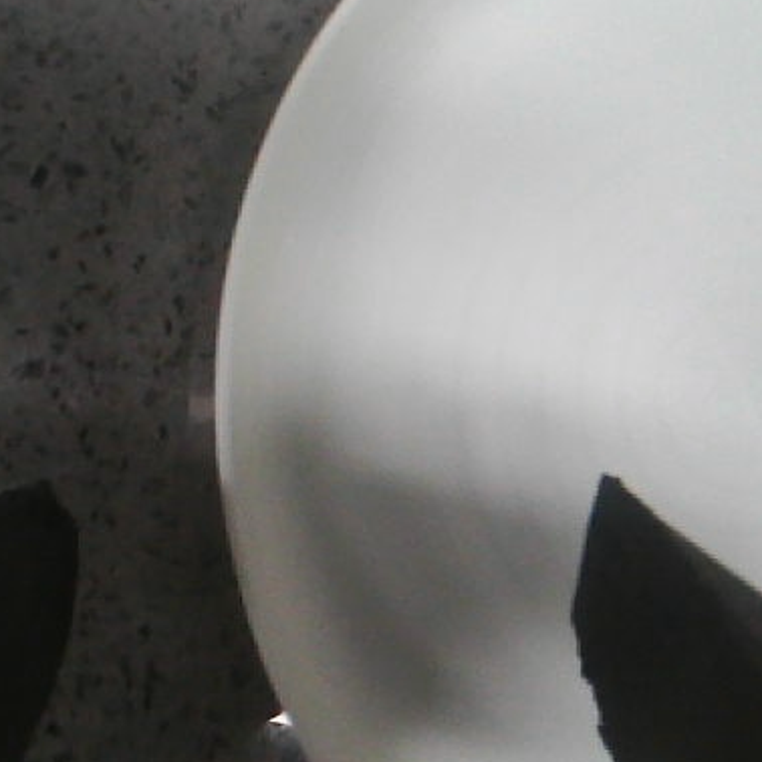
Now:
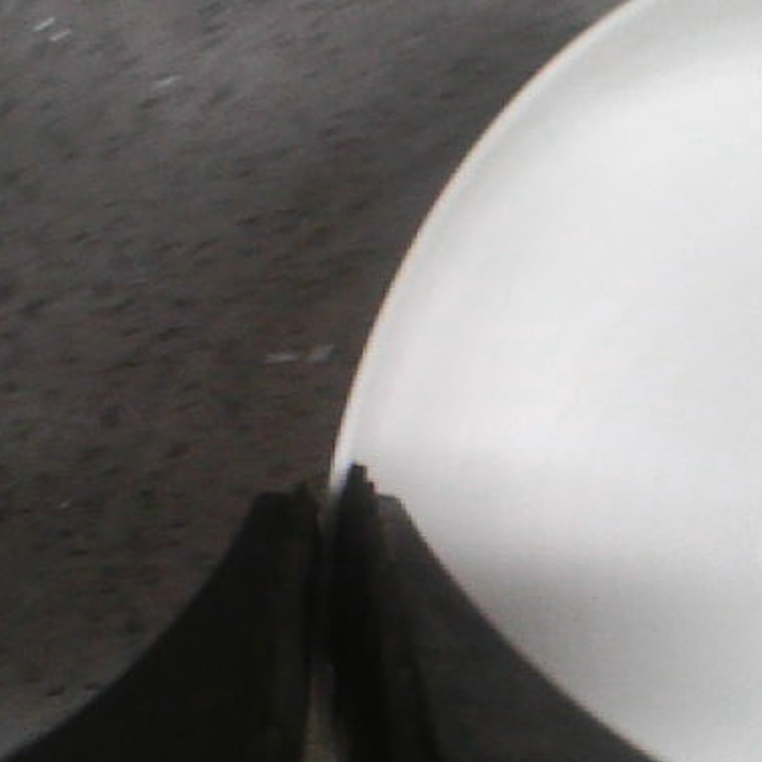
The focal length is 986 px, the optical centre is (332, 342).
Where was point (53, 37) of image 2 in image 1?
out of view
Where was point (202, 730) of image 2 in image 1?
on the gripper
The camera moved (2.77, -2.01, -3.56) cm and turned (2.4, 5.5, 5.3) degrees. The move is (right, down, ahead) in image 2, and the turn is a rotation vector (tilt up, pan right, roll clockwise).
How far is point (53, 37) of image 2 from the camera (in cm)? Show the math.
In image 1: out of view, so can't triangulate
Depth ≈ 20.0 cm
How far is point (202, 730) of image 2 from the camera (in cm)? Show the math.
In image 1: it moves with the camera, so can't triangulate
Depth ≈ 6.9 cm
